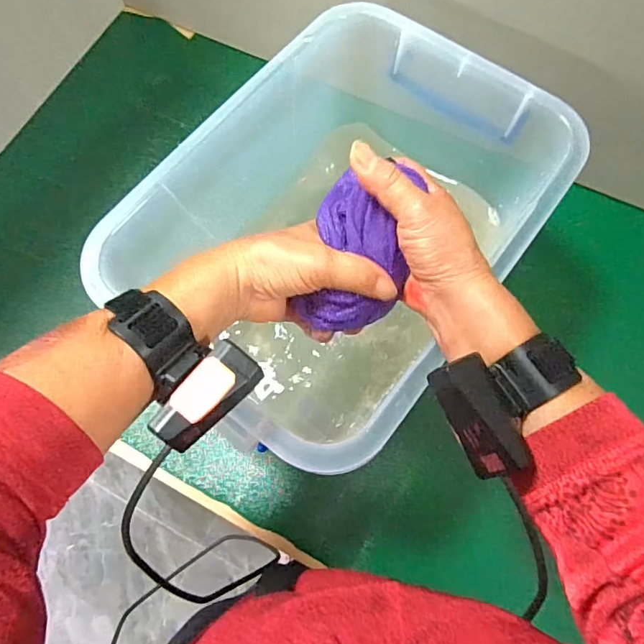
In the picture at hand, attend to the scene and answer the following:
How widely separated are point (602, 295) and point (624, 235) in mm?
95

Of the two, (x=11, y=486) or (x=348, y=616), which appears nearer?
(x=11, y=486)

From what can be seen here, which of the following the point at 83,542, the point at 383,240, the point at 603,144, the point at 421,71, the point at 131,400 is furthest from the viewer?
the point at 83,542

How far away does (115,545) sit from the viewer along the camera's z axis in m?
1.225

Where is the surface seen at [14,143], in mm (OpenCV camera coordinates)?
(-446, -259, 672)

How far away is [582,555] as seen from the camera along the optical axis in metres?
0.269

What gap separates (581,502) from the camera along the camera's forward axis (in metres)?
0.267

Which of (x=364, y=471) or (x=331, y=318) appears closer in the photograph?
(x=331, y=318)

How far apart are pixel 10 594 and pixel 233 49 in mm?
750

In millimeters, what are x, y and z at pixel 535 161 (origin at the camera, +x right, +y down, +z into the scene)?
(212, -160, 466)

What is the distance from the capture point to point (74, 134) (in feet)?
2.228

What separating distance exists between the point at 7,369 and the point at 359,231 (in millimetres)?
223

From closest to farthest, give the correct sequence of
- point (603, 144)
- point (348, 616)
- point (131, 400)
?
1. point (348, 616)
2. point (131, 400)
3. point (603, 144)

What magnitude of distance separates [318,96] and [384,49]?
85 millimetres

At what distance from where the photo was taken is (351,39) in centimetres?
45.5

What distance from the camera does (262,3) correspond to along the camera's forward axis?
637 millimetres

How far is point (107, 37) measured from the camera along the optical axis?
74.2 centimetres

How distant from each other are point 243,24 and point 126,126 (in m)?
0.227

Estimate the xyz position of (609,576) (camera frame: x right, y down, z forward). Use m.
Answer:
(0.154, 0.136, 0.257)

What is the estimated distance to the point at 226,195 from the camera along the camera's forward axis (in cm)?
47.4

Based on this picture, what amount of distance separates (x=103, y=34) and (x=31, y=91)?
0.159 m

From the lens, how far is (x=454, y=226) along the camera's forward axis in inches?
11.86

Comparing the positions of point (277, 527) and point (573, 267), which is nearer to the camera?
point (277, 527)
